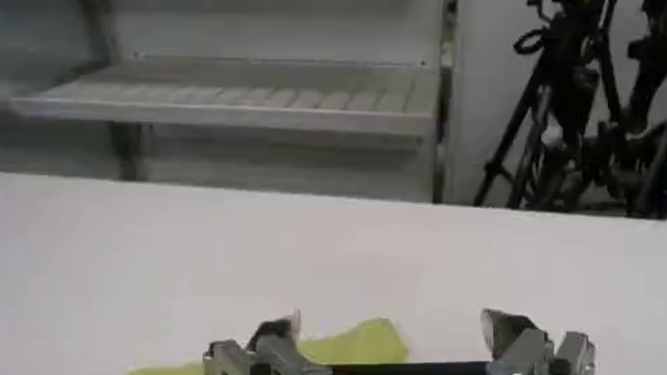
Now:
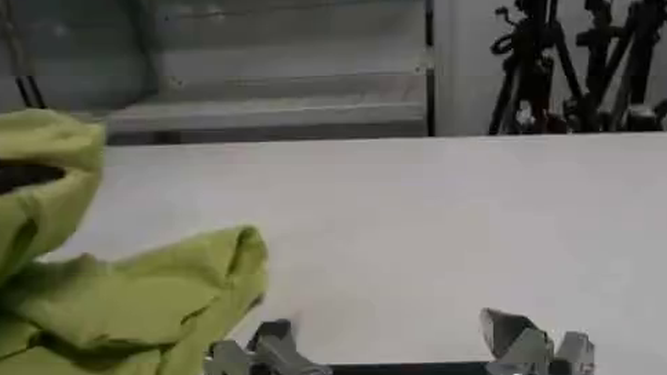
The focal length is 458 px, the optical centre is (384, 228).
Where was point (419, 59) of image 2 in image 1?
[428, 52]
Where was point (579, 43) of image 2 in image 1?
[631, 55]
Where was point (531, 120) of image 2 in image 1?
[561, 145]
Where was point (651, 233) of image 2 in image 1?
out of view
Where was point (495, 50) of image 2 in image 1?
[518, 48]
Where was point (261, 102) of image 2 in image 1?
[232, 92]
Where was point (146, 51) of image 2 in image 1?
[94, 11]
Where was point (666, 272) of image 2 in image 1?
out of view
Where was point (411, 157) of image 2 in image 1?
[428, 247]
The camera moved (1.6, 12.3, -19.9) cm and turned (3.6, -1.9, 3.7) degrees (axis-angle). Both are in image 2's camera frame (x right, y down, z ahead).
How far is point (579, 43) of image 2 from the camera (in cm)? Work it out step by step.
In image 1: (631, 55)
Lens distortion: small
Without the rotation = (631, 55) rotated by (-3.6, 1.9, -3.7) degrees = (634, 69)
Shift in x = 634 - 579 = 55 px
Pixels from centre = 634 - 384 = 250 px
Depth = (focal length · move right - pixels from centre · move ahead) / shift = (458 · 1.6 - 250 · (-19.9)) / 55 = (732.8 - (-4975)) / 55 = 5707.8 / 55 = 103.8 cm
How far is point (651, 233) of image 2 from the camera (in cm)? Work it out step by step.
In image 1: out of view, so can't triangulate
Depth by eye ≈ 36.6 cm
